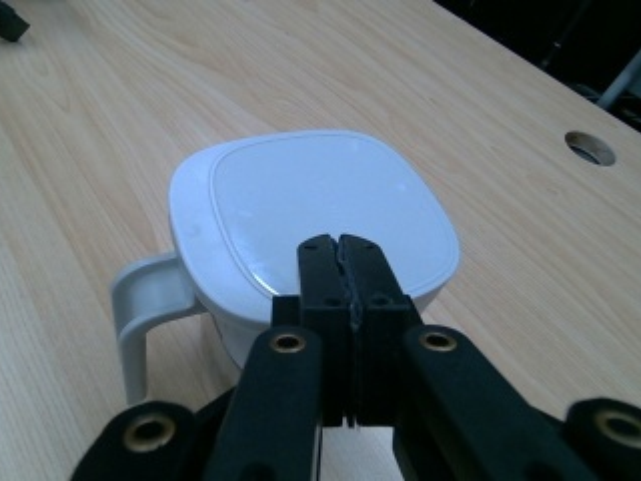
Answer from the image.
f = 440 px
- handle pixel: (141, 305)
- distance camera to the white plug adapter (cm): No white plug adapter in view.
- far object pixel (95, 43) vs pixel (455, 55): pixel (455, 55)
- range to pixel (557, 393) (cm): 25.3
